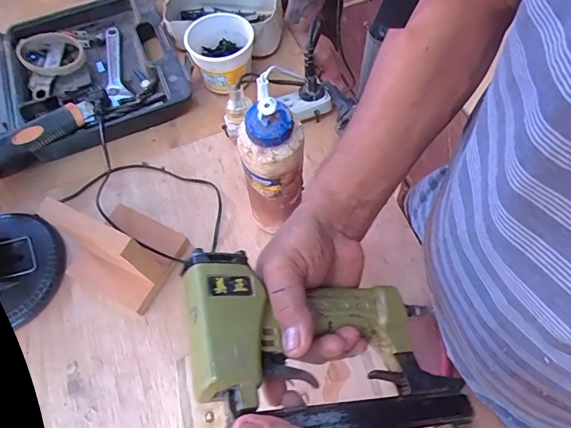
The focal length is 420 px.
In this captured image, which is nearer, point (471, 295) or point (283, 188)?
point (471, 295)

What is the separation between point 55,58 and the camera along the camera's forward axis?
664mm

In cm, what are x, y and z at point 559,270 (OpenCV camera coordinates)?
(13.3, 2.8, 20.4)

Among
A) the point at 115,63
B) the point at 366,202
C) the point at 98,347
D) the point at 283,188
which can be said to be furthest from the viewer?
the point at 115,63

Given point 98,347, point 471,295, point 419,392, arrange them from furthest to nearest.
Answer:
1. point 98,347
2. point 419,392
3. point 471,295

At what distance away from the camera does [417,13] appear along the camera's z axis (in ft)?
1.011

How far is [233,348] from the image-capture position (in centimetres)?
25.7

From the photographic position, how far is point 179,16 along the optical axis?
28.28 inches

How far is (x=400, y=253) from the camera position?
20.08 inches

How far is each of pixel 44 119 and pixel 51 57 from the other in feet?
0.594

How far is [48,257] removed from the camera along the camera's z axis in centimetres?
50.7

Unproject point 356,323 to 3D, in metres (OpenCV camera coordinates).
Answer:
(0.053, 0.082, 0.314)

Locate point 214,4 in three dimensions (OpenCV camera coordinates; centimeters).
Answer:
(-12.3, -36.2, 72.4)

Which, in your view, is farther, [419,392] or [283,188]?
[283,188]

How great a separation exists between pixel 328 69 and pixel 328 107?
16.8 cm

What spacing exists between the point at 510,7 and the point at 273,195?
0.249 meters

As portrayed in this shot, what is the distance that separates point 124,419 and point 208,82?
448 millimetres

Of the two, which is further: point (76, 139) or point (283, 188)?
point (76, 139)

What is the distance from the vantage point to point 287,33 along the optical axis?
2.266ft

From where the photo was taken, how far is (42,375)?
18.24 inches

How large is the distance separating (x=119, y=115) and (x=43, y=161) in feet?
0.401

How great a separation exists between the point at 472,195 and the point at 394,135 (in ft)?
0.311

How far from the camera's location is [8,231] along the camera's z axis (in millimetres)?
516
